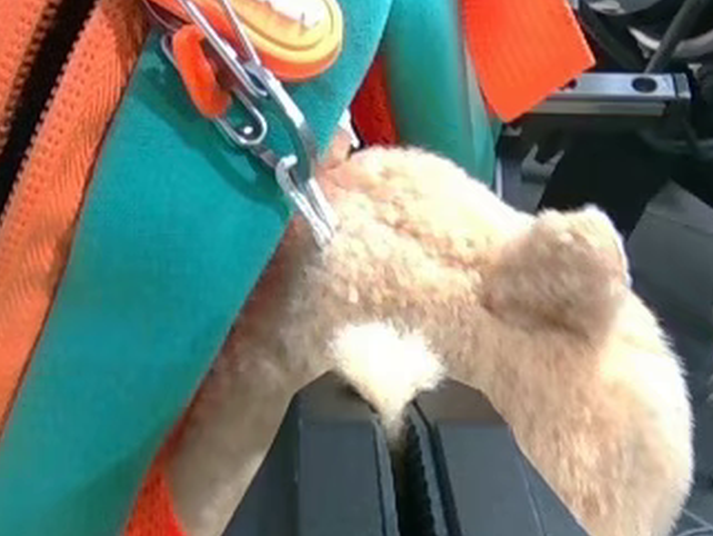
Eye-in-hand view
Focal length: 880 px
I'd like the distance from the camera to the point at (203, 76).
approximately 8.9 cm
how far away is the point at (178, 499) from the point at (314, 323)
approximately 2.9 cm
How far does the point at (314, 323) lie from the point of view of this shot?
approximately 10.6 cm
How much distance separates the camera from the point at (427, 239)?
approximately 11.4 cm
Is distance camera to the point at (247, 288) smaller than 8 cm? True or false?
false
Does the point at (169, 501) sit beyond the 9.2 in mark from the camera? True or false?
false
